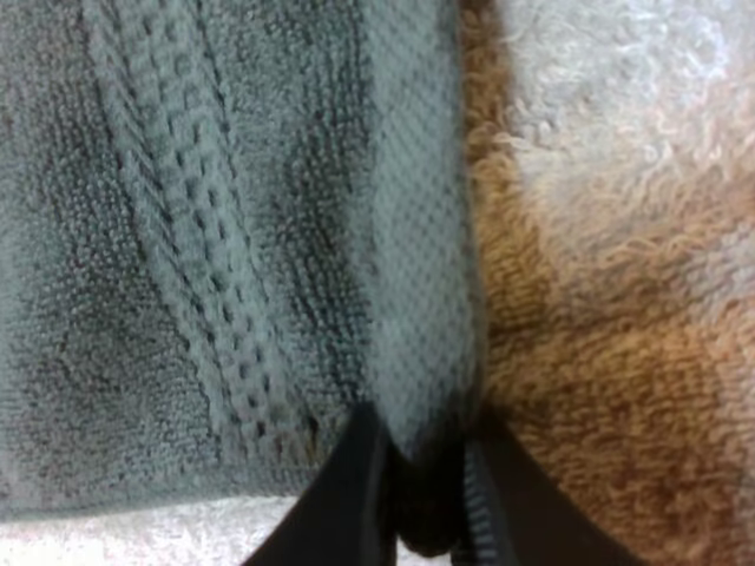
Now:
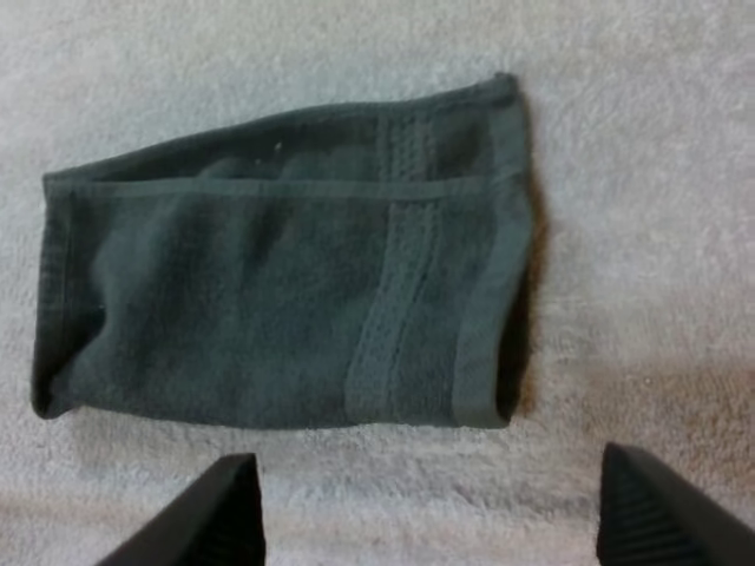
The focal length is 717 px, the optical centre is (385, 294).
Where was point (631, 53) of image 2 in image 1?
out of view
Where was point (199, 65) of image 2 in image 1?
out of view
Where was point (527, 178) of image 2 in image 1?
out of view
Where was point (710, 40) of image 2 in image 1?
out of view
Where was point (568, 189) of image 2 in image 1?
out of view
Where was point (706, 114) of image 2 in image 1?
out of view
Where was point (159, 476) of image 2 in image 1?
out of view
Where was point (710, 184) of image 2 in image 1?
out of view
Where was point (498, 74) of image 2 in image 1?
out of view
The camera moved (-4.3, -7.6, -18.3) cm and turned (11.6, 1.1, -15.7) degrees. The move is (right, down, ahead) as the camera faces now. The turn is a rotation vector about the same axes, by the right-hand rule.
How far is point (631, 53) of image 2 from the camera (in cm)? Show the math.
In image 1: out of view, so can't triangulate
Estimated depth ≈ 30.3 cm
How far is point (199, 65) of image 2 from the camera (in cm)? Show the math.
In image 1: out of view, so can't triangulate
Estimated depth ≈ 40.3 cm
